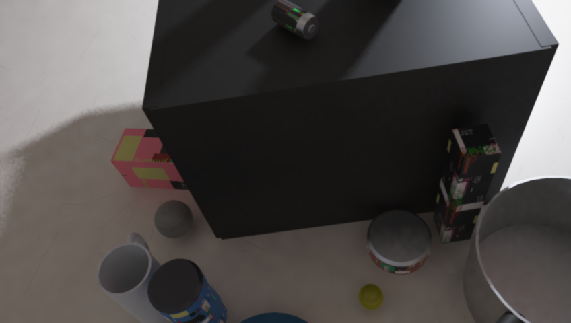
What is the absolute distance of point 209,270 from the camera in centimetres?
68.4

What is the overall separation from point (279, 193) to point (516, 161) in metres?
0.369

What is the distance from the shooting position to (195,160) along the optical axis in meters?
0.552

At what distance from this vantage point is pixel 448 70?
1.523 feet

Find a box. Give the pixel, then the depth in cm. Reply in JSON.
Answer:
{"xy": [464, 181], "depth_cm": 53.3}

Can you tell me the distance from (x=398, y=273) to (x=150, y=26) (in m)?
0.758

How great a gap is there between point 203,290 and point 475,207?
34.1 cm

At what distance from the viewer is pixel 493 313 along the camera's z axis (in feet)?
1.716

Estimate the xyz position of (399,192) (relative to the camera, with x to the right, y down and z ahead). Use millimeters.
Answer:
(153, 41, 638)

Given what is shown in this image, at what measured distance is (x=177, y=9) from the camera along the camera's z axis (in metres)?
0.575

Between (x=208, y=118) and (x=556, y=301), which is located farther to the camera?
(x=556, y=301)

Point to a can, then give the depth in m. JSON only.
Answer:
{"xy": [185, 294], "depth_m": 0.538}

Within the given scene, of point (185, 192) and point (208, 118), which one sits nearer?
point (208, 118)

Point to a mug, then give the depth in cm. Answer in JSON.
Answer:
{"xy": [128, 274], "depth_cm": 64.3}

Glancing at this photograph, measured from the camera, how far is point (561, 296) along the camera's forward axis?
590mm

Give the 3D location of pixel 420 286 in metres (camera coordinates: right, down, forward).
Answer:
(0.178, 0.165, 0.627)

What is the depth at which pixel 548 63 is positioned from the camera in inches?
18.54

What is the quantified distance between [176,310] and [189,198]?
25.8 cm

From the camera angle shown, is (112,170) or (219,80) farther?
(112,170)

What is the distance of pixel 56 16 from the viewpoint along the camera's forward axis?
3.705ft
